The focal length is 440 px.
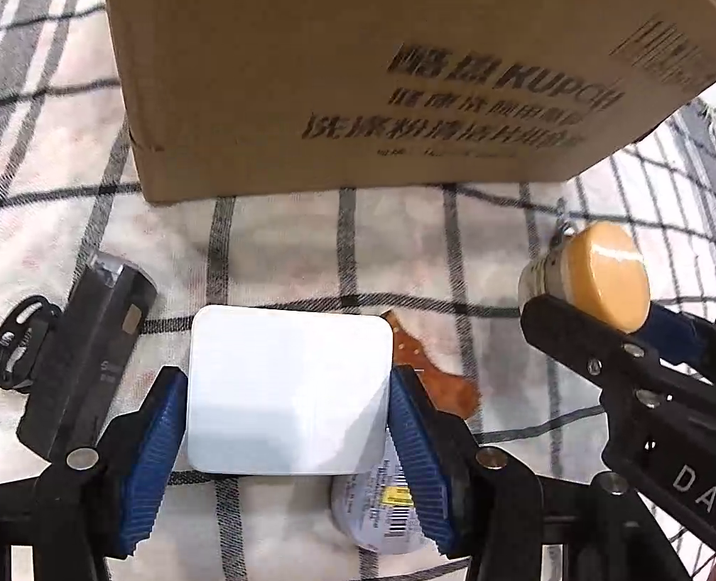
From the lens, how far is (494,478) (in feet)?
0.25

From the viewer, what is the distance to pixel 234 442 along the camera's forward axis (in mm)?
103

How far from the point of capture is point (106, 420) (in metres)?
0.13

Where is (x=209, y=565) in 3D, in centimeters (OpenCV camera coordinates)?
(-5.0, 10.3, 13.2)

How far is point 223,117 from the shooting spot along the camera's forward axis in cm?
11.2

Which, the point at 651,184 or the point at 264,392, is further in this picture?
the point at 651,184

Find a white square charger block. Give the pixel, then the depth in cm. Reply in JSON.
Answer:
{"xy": [291, 390], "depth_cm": 10.8}

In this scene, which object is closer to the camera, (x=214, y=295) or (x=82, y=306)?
(x=82, y=306)

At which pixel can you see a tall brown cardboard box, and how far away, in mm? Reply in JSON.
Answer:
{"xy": [362, 18], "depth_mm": 86}

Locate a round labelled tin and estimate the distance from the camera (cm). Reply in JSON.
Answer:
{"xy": [380, 507], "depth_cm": 14.2}

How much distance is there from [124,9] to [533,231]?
211 mm

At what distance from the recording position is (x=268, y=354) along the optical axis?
0.11m

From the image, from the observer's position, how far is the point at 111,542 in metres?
0.06

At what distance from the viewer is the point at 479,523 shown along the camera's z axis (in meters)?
0.07

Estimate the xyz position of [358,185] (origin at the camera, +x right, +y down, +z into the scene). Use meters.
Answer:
(0.001, -0.045, 0.186)

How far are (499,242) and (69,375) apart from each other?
0.19 meters

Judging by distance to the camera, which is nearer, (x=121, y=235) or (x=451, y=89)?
(x=451, y=89)

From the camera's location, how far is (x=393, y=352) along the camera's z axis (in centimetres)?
16.4

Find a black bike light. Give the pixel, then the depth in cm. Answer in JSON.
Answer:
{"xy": [96, 351], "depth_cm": 11.4}

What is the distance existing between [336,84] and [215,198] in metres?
0.08
